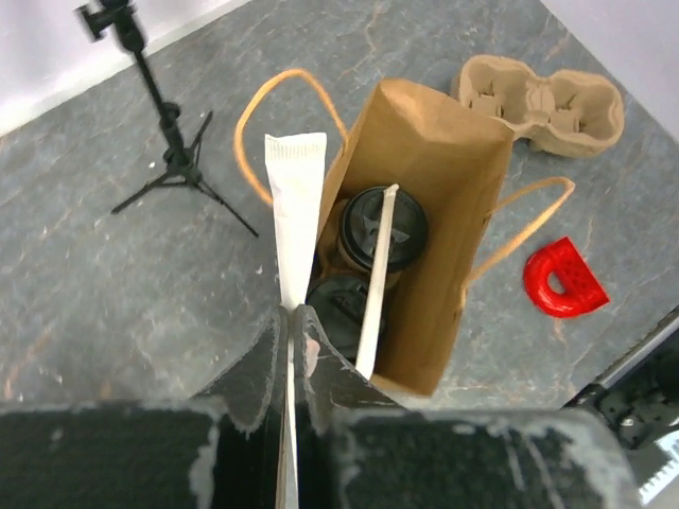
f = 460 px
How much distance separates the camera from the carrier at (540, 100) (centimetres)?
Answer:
57.7 cm.
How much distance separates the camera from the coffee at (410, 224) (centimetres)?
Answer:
45.5 cm.
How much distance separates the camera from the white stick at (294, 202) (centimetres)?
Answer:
13.3 cm.
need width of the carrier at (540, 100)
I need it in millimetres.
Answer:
88 mm.
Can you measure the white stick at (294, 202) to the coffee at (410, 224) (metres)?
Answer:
0.341 m.
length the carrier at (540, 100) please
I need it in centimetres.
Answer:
21.9 cm.
